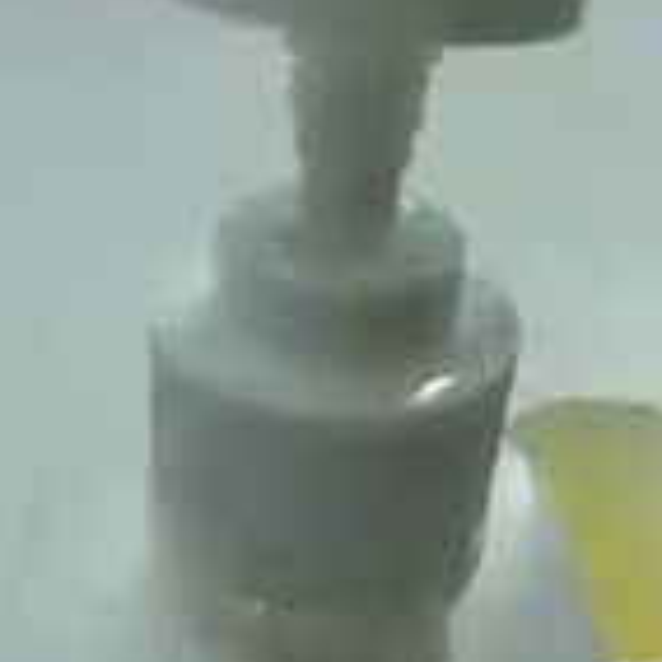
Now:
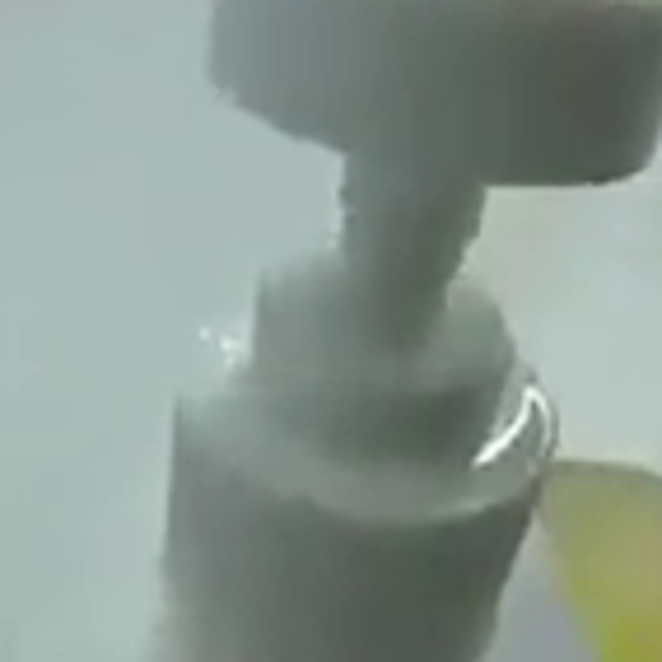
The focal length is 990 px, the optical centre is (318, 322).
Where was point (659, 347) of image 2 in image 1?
out of view
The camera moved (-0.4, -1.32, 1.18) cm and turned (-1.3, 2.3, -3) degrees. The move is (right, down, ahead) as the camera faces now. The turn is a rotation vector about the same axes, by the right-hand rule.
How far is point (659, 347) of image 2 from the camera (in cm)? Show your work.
In image 1: out of view, so can't triangulate
Depth by eye ≈ 41.5 cm
